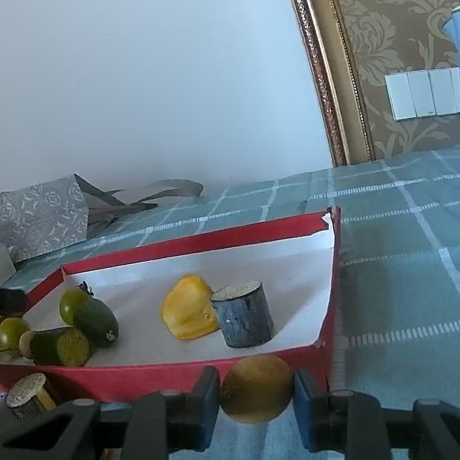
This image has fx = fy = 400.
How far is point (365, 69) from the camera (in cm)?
64.4
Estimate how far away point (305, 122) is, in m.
0.782
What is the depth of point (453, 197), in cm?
40.4
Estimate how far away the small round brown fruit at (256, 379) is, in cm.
13.3
